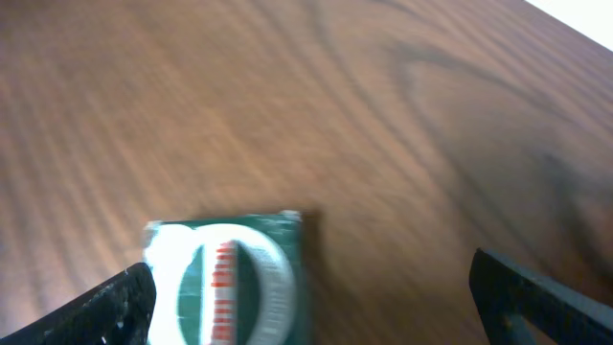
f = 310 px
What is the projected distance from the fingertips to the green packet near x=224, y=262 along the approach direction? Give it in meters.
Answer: 0.024 meters ahead.
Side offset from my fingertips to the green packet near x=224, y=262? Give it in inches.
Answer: 1.2 inches to the left, approximately.
